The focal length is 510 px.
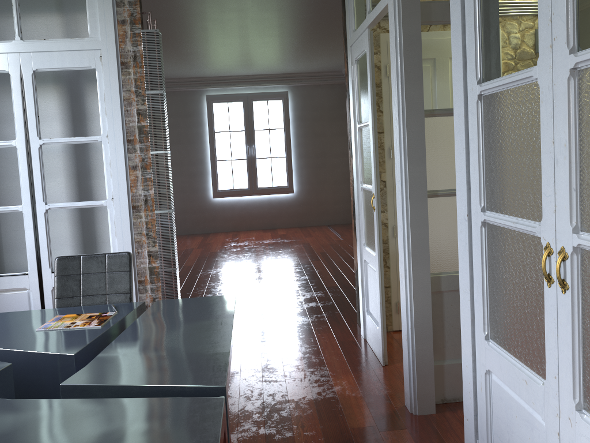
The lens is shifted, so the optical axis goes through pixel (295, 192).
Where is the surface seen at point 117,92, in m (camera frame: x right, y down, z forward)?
(-1.17, -0.66, 3.38)

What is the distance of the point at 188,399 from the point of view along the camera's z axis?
1.62m

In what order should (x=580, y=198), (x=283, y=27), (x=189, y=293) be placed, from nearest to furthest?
(x=580, y=198) → (x=189, y=293) → (x=283, y=27)

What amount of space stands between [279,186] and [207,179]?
56.1 inches

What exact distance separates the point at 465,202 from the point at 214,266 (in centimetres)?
536

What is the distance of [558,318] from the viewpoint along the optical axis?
4.38ft

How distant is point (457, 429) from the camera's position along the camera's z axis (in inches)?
101

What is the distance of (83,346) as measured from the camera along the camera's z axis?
2155 millimetres

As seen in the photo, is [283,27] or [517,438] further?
[283,27]

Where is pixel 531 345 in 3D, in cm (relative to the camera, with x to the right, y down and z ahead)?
(70, 45, 151)

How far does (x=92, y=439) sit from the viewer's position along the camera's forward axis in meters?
1.41

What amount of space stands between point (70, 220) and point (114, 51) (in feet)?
4.24

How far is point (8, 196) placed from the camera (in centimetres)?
372

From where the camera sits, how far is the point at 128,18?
336 centimetres

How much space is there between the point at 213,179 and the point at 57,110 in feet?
20.3

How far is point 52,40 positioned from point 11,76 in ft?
1.16

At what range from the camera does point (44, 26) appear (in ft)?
12.0

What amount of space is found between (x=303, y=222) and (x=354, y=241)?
6.07m

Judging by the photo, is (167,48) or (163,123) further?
(167,48)

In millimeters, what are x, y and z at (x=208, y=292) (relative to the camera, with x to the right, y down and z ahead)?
(-937, 1071, 5514)

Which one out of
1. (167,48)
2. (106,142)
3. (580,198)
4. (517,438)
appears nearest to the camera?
(580,198)

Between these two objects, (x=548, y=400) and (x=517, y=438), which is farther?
(x=517, y=438)

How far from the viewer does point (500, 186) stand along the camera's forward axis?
5.36ft
